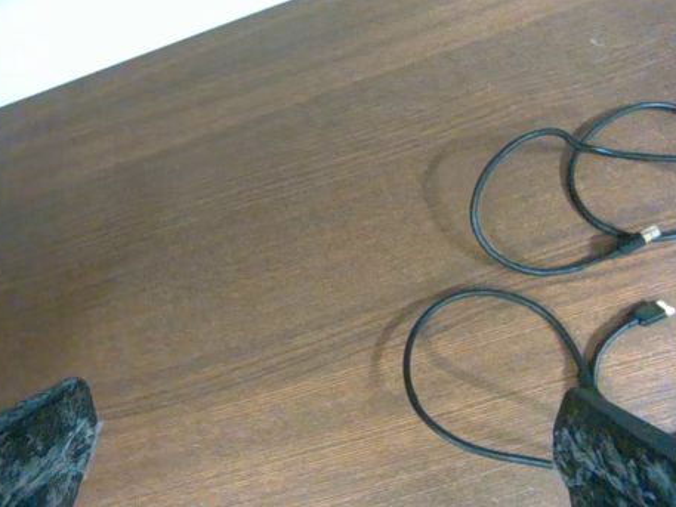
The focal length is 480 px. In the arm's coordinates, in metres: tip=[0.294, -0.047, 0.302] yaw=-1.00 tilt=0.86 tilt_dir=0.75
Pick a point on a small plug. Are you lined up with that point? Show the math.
Small plug: pixel (653, 312)
Spot straight below the gripper: (409, 431)
Offset right in the image ≈ 0.194 m
Offset up in the image ≈ 0.087 m
Image right, in the arm's axes = (cos(yaw), sin(yaw)) = (cos(-1.00), sin(-1.00)) = (0.540, -0.841)
Image up, in the arm's axes = (-sin(yaw), cos(yaw)) = (0.841, 0.540)
Move = offset right · image right + offset up · image up = 0.194 · (0.540, -0.841) + 0.087 · (0.841, 0.540) = (0.178, -0.116) m
New position = tip + move = (0.294, -0.047) + (0.178, -0.116) = (0.472, -0.163) m
Length of the move = √(0.178² + (-0.116)²) = 0.212 m
Lined up (within 0.02 m)? 0.212 ≥ 0.02, so no
